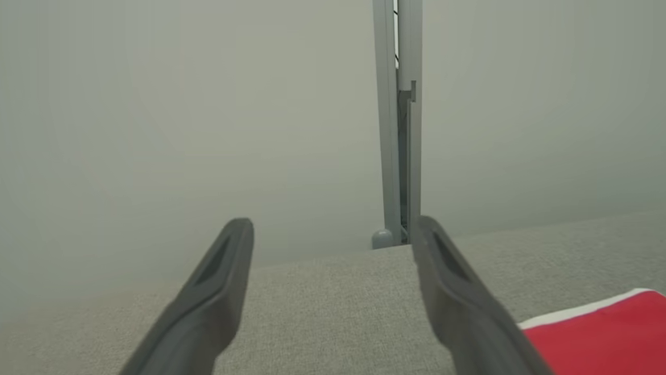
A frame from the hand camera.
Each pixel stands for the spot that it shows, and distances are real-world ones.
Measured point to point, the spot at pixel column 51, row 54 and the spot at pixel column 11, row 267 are 0.40 m apart.
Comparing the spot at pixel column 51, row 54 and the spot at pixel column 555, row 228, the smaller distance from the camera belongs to the spot at pixel column 555, row 228.
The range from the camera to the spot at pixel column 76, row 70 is 0.60 m.
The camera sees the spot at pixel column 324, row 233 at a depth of 0.73 m.
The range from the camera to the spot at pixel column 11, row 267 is 0.71 m.
